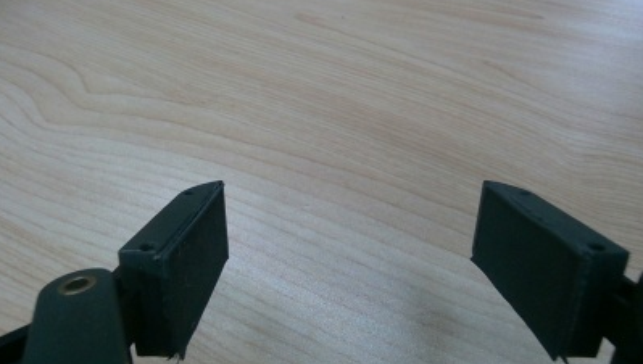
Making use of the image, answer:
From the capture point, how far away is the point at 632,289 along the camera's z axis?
0.06 meters

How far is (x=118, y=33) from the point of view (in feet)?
0.71

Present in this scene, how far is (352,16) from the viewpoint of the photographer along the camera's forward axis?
8.51 inches

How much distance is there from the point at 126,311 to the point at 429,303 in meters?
0.10

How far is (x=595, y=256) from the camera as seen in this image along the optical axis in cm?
6.2

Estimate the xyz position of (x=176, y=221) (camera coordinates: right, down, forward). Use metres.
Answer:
(-0.030, 0.008, 0.073)

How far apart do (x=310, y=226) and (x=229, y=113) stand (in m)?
0.07

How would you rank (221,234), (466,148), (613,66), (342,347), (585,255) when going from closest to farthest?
(585,255) → (221,234) → (342,347) → (466,148) → (613,66)

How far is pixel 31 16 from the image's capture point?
227 millimetres

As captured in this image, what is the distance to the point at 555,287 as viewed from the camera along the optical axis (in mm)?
71

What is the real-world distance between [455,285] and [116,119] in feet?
0.57

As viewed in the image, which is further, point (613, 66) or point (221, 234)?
point (613, 66)

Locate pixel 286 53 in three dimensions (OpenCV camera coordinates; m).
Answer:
(-0.020, -0.073, 0.199)

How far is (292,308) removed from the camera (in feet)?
0.41

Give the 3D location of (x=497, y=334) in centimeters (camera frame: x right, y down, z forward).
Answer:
(6.0, 5.2, 11.9)

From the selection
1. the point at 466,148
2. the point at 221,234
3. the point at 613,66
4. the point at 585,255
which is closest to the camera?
the point at 585,255

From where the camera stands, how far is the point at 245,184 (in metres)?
0.15

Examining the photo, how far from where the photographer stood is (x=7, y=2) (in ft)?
0.78

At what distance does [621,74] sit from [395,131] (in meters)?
0.13

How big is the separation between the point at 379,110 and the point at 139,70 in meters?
0.14

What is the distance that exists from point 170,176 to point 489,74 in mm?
169

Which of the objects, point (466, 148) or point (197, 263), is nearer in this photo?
point (197, 263)
